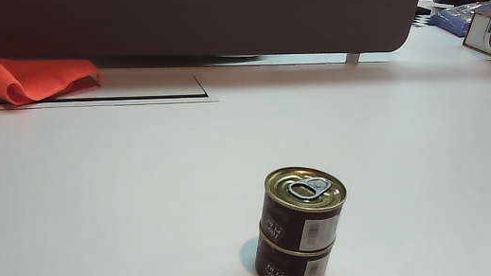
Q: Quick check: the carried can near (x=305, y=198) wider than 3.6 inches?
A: no
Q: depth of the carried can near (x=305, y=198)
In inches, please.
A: Estimated at 10.8 inches.
